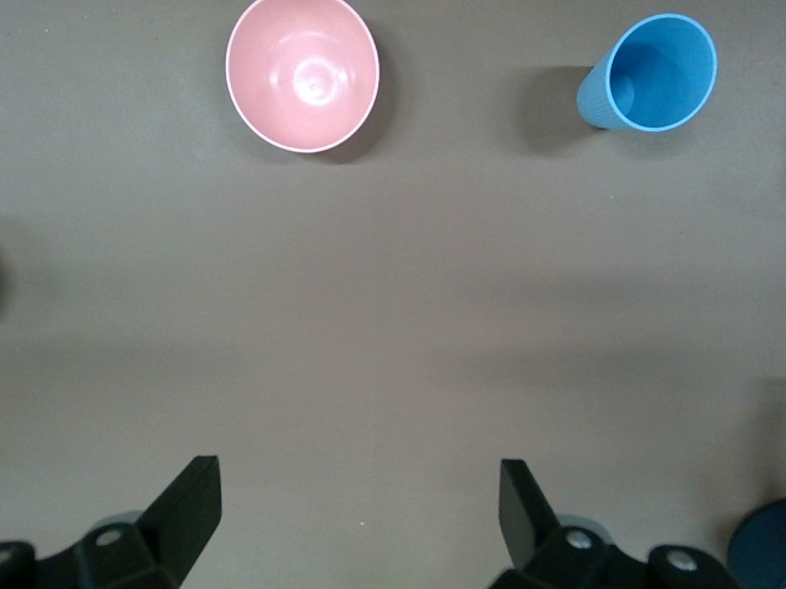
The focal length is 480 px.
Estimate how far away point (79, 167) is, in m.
0.493
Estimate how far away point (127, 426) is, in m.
0.562
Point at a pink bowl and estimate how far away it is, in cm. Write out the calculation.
Position in the image: (303, 75)
Opposite edges: (225, 76), (380, 76)
Size in pixels = 380 - 225 = 155 px
True size ≈ 13.6 cm
Distance = focal length × true size / size in pixels = 480 × 13.6 / 155 = 42.1 cm
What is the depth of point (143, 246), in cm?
51.0
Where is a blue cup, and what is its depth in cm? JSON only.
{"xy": [652, 77], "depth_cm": 42.4}
